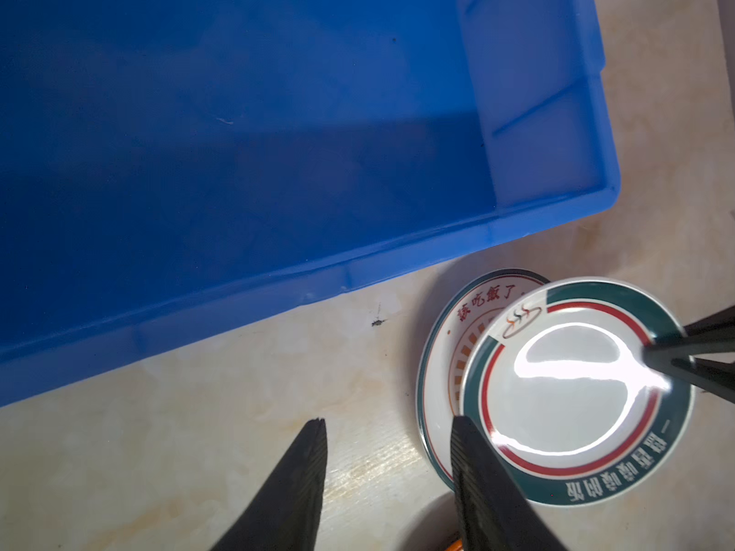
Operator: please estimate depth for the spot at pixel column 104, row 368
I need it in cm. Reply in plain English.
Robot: It's 11.0 centimeters away.
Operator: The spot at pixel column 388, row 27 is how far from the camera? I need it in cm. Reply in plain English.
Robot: 23.4 centimeters.
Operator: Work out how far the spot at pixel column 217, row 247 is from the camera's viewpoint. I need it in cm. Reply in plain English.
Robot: It's about 20.0 centimeters away.
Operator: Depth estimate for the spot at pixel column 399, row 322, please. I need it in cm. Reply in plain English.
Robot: Estimated at 24.2 centimeters.
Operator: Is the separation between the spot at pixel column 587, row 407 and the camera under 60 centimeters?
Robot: yes
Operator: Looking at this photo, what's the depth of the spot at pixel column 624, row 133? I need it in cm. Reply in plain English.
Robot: The depth is 32.9 centimeters.
